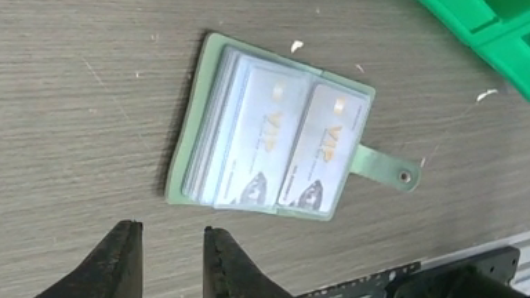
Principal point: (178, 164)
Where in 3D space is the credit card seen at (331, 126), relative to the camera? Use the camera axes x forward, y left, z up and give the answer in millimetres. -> (412, -105, 26)
